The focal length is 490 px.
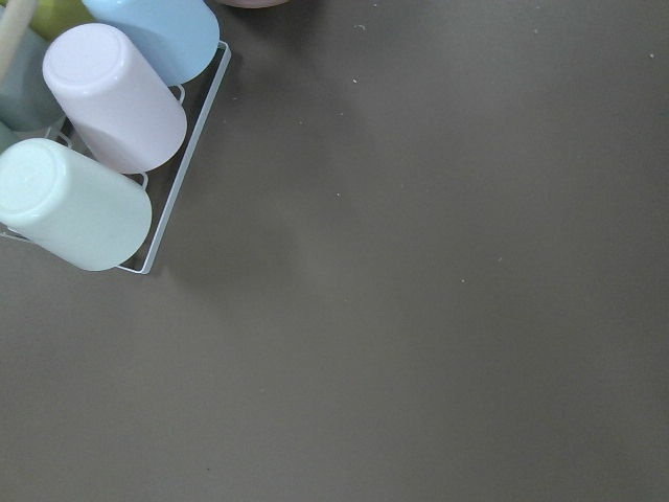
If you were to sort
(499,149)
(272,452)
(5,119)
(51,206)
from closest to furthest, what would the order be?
(51,206) → (5,119) → (272,452) → (499,149)

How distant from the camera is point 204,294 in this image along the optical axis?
43.7 centimetres

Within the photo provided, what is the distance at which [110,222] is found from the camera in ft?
1.07

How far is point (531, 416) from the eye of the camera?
16.82 inches

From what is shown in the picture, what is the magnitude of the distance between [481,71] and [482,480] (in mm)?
372

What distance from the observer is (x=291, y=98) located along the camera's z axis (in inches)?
18.01

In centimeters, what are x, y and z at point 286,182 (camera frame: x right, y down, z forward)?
(-4.4, -6.6, 44.9)

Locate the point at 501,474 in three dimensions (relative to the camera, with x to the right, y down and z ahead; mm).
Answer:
(144, 191, 422)

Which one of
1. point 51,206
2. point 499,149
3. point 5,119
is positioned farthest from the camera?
point 499,149

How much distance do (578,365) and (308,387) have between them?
0.24m

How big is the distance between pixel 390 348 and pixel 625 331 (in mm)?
212

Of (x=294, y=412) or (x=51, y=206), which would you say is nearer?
(x=51, y=206)

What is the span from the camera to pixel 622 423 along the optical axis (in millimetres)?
427

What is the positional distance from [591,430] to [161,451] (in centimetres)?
37.6

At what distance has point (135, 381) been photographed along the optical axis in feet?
1.41

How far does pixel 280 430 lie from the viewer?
1.394 feet

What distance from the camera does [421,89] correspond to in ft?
1.50

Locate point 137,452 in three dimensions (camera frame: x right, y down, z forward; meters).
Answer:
(-0.172, 0.173, 0.422)

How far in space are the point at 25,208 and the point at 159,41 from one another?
14.4 centimetres

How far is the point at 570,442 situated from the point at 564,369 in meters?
0.06

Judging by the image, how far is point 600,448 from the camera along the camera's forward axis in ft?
1.39

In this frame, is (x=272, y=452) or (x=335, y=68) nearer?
(x=272, y=452)

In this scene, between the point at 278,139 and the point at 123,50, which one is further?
the point at 278,139
